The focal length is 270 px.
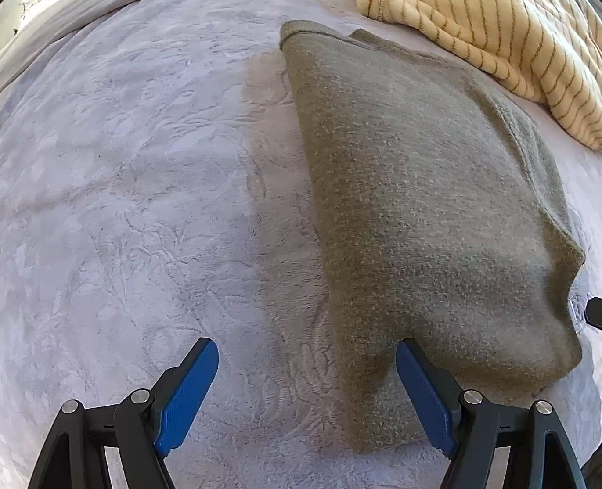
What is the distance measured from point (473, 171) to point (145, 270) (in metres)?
0.222

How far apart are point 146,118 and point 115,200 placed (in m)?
0.082

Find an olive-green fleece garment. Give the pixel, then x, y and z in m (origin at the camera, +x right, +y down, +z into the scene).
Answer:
(427, 215), at (0.064, -0.016, 0.127)

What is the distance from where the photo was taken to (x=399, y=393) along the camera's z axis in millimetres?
107

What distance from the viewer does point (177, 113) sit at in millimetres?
191

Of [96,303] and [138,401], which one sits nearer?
[138,401]

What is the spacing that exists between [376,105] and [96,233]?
8.21 inches

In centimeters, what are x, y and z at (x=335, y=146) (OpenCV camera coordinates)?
(1.9, -5.5, 14.5)

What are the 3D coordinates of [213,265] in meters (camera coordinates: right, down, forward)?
(-0.051, 0.012, 0.152)

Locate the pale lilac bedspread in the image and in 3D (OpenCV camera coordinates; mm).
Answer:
[107,188], at (-146, -46, 166)

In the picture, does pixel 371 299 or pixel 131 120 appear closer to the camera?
pixel 371 299

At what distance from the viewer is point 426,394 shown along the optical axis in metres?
0.075

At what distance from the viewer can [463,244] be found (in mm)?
124

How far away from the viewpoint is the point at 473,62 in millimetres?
223

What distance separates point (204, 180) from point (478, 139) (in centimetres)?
20.3

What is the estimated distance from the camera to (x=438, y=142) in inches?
6.07

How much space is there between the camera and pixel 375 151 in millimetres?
140

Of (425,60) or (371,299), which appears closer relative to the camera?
(371,299)

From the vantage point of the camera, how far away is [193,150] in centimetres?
17.8
